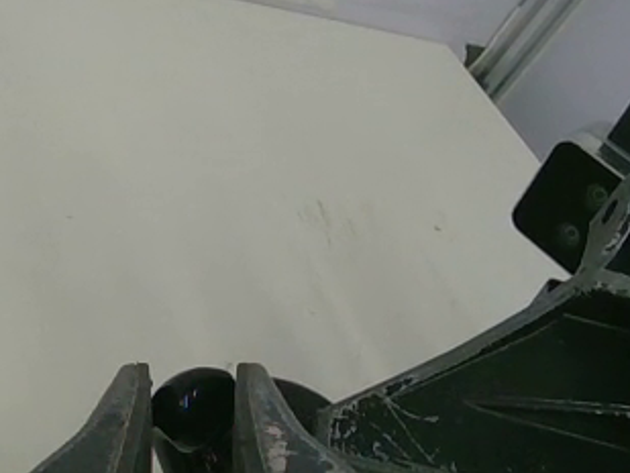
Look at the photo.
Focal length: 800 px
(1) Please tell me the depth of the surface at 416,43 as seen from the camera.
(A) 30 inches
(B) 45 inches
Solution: (A)
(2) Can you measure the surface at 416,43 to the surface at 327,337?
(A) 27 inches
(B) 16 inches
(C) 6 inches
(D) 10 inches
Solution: (B)
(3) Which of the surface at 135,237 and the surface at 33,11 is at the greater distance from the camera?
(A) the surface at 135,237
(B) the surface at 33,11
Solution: (B)
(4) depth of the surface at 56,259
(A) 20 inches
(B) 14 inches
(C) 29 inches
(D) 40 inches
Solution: (B)
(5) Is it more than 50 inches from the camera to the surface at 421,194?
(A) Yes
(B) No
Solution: (B)
